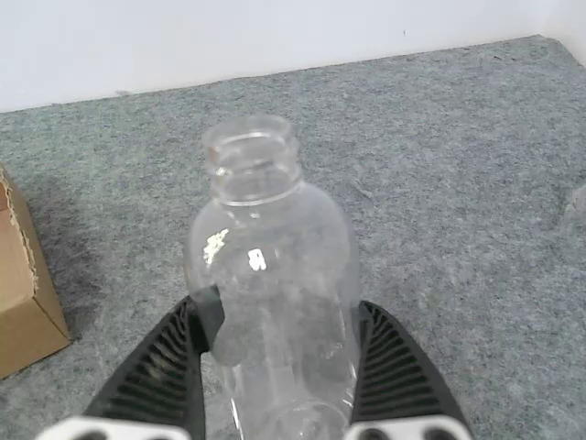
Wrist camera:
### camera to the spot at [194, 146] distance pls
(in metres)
Its depth is about 0.395 m.

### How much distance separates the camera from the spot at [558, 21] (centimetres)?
About 53.7 cm.

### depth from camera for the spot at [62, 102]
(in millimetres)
I'd say 447 mm.

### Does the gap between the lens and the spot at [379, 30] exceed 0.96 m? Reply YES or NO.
NO

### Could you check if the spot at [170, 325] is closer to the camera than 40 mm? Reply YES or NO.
NO

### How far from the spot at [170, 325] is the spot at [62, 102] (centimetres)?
Around 43.5 cm.

